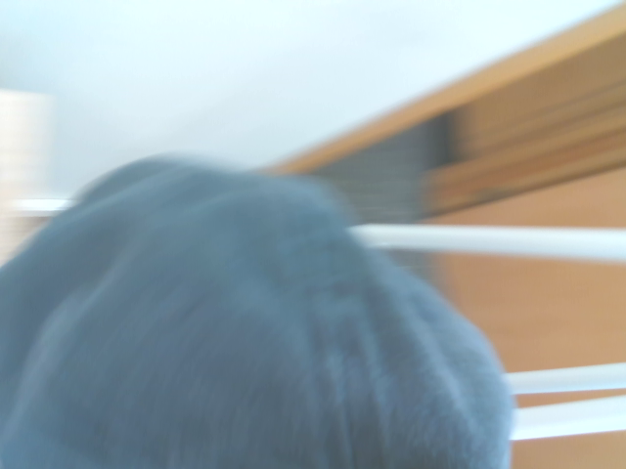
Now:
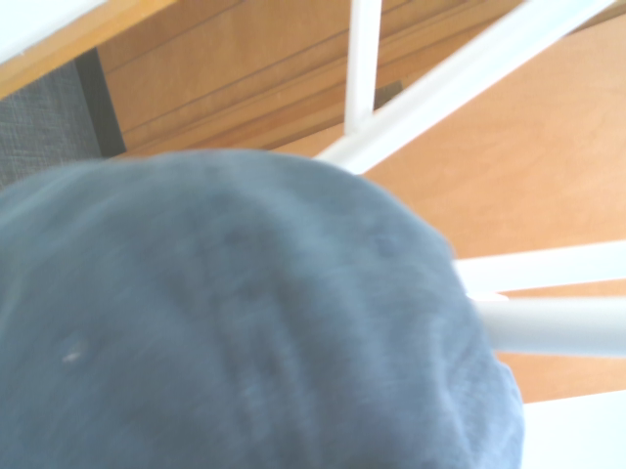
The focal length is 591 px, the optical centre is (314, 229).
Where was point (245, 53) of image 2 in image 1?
[608, 63]
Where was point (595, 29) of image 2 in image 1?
out of view
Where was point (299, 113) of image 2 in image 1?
out of view
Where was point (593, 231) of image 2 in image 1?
out of view
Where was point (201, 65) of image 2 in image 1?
[553, 76]
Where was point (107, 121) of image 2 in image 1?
[445, 131]
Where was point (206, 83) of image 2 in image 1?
[556, 95]
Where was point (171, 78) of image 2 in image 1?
[516, 89]
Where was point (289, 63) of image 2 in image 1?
out of view
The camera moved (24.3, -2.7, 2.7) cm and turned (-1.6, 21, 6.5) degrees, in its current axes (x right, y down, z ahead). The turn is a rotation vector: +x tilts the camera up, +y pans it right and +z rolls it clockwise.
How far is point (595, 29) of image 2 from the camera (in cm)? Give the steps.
Same point in image 1: out of view, so can't triangulate
Depth ≈ 116.3 cm
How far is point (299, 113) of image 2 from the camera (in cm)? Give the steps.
Same point in image 1: out of view, so can't triangulate
Depth ≈ 136.4 cm
